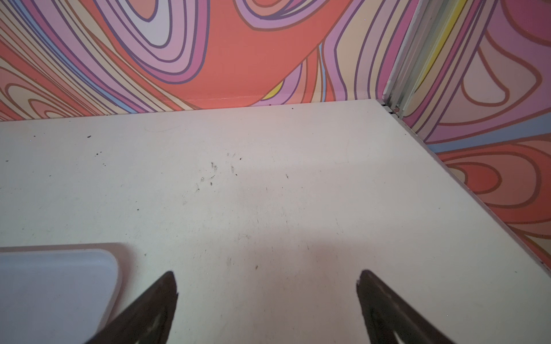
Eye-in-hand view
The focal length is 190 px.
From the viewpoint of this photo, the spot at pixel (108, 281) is 17.2 cm away.
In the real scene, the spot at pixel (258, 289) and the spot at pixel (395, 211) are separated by 17.4 cm, point to point.
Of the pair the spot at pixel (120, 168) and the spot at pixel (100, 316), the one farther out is the spot at pixel (120, 168).
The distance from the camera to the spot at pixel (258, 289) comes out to 16.9 cm.
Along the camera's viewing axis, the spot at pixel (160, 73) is 36.9 cm out.
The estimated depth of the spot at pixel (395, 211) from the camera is 22.3 cm.
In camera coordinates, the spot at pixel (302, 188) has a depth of 24.6 cm.
